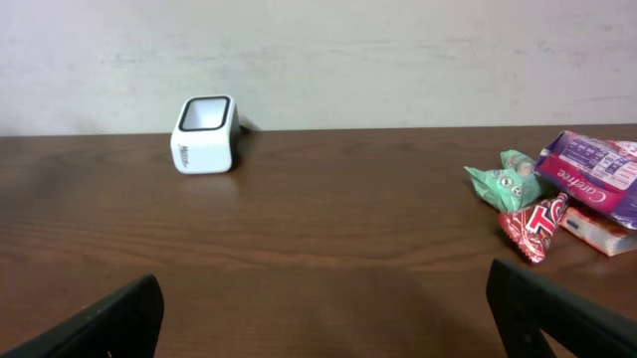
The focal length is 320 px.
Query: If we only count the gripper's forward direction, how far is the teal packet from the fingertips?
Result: 10.1 inches
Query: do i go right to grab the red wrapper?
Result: Yep
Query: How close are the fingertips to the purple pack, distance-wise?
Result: 13.6 inches
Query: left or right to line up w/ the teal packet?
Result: Right
